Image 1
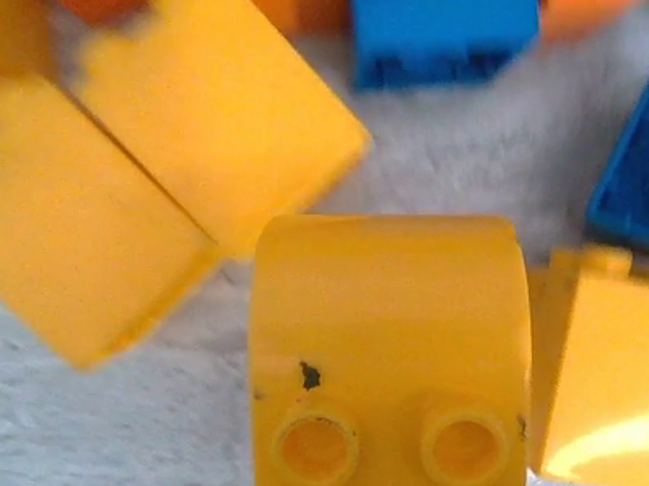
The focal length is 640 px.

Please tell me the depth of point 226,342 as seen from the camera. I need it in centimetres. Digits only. 14.0
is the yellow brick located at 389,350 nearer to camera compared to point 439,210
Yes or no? yes
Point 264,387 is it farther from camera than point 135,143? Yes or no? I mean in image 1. no
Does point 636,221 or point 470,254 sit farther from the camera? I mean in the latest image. point 636,221
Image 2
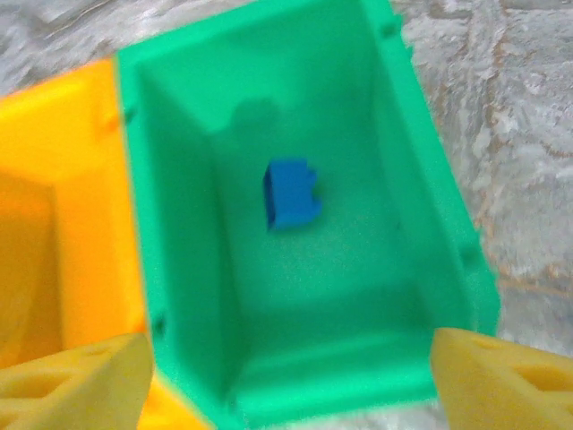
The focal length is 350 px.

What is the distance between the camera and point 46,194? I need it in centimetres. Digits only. 23.5
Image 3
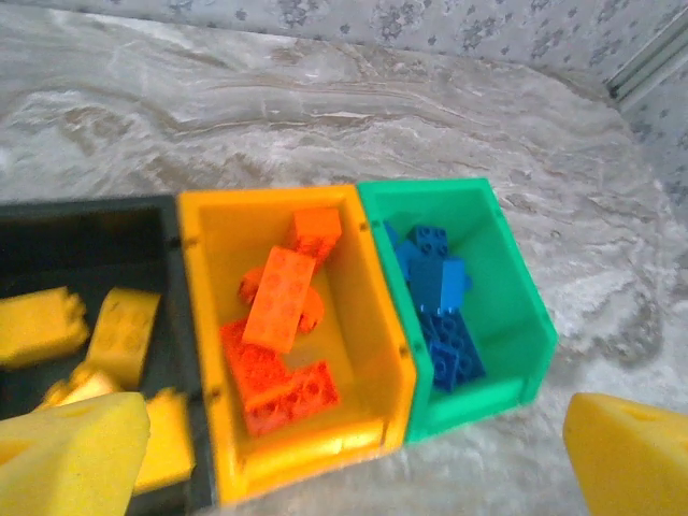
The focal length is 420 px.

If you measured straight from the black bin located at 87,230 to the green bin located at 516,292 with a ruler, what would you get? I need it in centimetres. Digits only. 29.7
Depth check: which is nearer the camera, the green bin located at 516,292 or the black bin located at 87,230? black bin
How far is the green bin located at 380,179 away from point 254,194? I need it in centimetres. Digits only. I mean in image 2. 7.4
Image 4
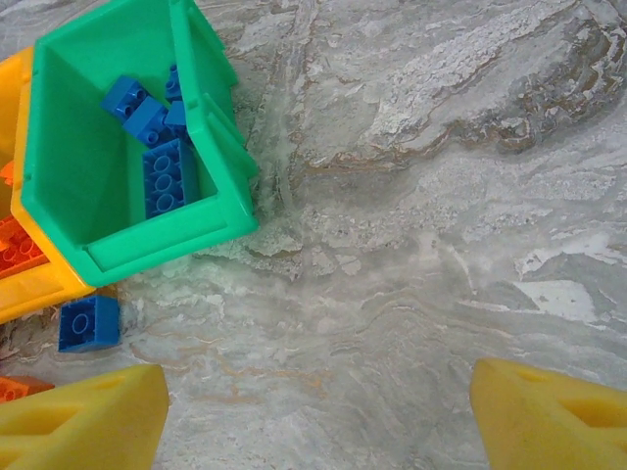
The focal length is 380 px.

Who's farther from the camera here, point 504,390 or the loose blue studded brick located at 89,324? loose blue studded brick located at 89,324
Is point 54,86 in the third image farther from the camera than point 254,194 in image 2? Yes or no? yes
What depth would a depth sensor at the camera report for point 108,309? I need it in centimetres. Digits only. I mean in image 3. 26.9
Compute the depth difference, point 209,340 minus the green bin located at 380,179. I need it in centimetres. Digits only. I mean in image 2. -4.3
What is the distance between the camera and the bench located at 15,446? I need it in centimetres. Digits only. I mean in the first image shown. 13.9
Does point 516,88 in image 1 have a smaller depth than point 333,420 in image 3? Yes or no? yes
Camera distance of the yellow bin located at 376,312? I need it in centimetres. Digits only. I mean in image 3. 27.6
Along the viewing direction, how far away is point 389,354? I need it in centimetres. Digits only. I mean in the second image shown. 15.3
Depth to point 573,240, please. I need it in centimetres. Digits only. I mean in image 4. 19.7
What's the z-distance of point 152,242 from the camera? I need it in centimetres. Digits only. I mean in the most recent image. 23.2
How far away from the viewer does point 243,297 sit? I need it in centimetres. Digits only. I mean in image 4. 24.5
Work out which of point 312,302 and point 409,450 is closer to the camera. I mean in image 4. point 409,450
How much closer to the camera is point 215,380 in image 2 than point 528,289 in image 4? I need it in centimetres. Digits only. 4.6
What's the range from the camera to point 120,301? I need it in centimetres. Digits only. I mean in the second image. 21.8
